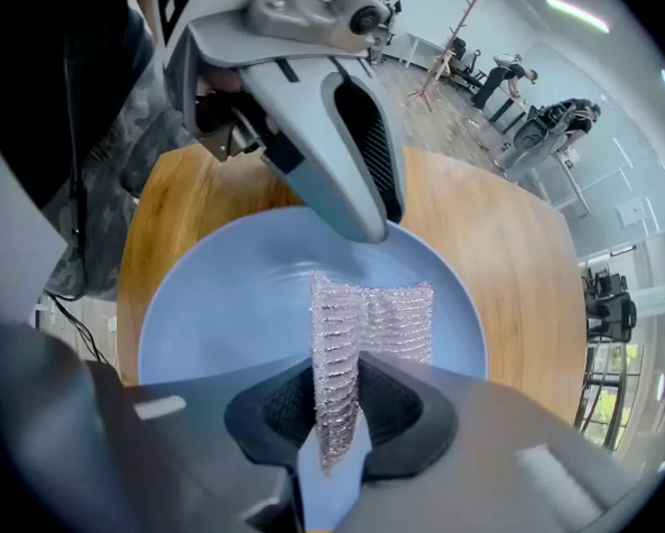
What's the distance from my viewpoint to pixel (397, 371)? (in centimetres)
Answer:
Estimated at 7.0 centimetres.
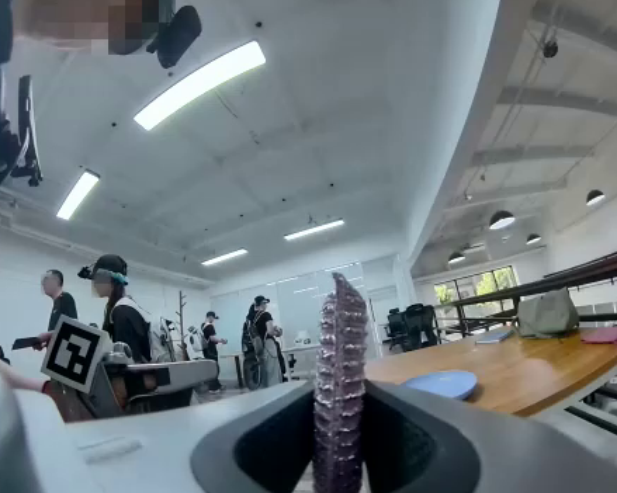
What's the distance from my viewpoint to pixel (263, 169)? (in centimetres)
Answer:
Estimated at 360.3 centimetres.
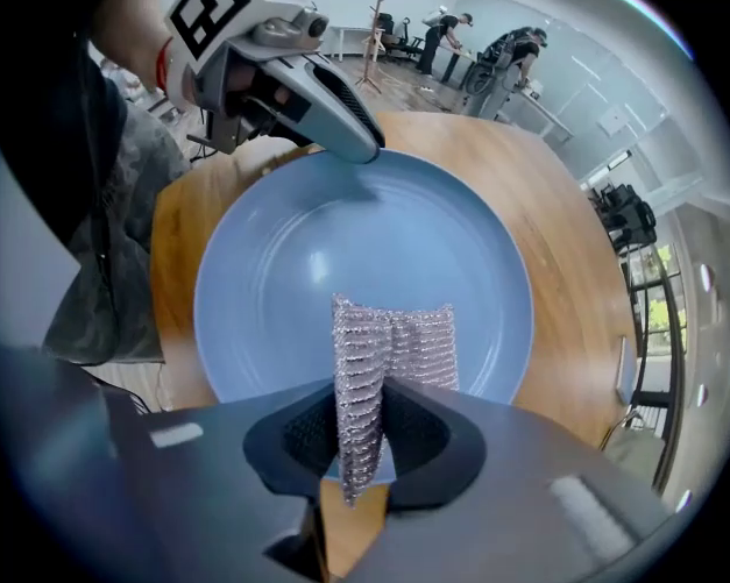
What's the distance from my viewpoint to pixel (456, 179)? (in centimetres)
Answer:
Estimated at 13.6 centimetres.
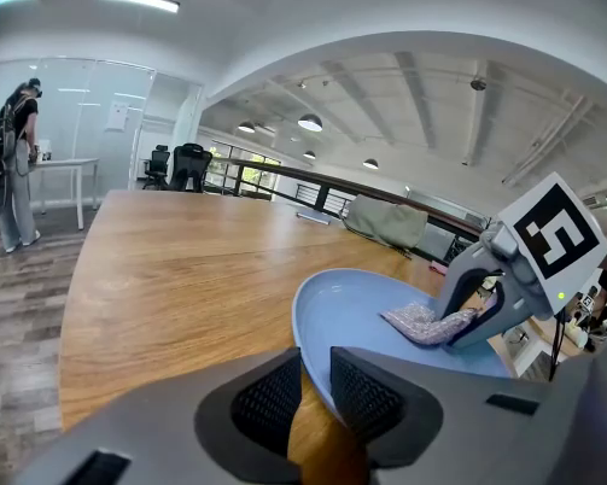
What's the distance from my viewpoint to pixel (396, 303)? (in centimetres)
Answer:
Estimated at 23.7 centimetres.
